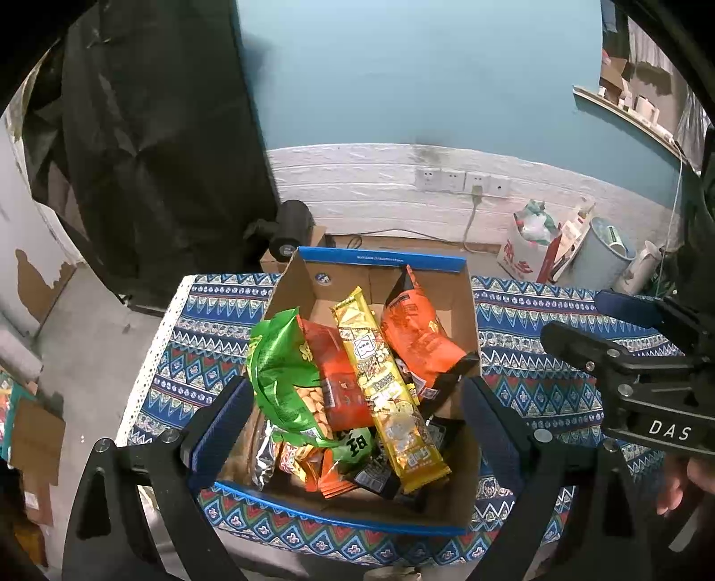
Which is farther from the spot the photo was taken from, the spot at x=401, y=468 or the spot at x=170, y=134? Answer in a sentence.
The spot at x=170, y=134 is more distant.
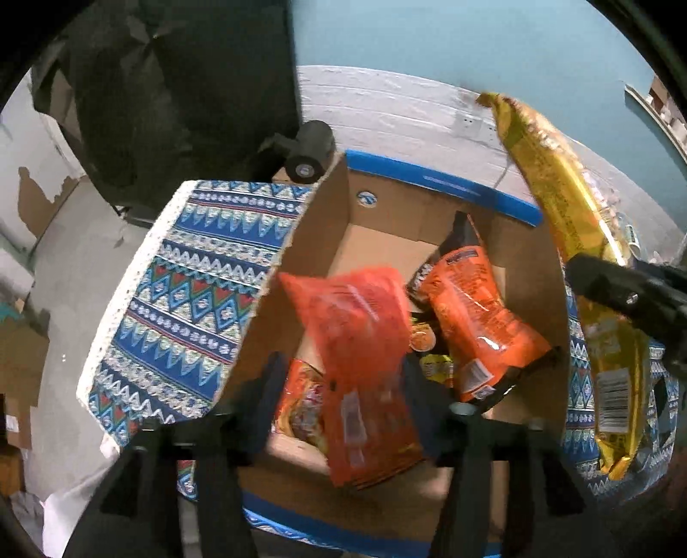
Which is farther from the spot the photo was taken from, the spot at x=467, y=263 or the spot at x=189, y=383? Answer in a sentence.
The spot at x=189, y=383 is more distant.
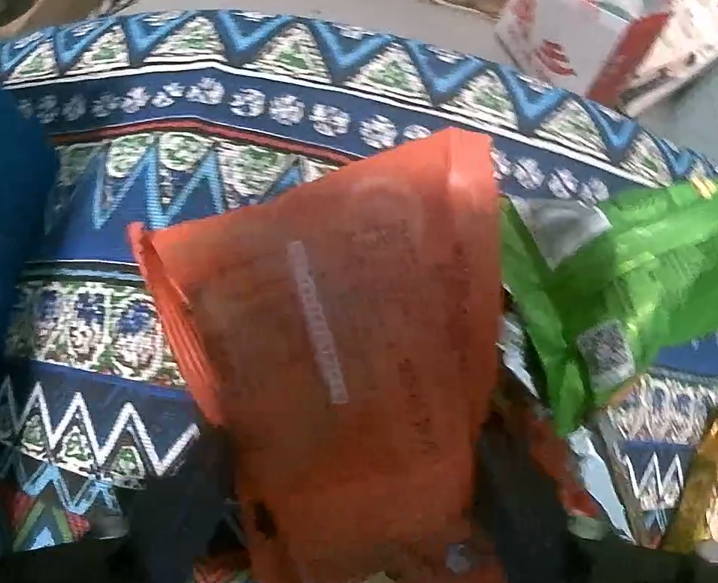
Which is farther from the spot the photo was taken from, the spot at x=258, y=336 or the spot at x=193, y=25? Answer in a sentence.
The spot at x=193, y=25 is more distant.
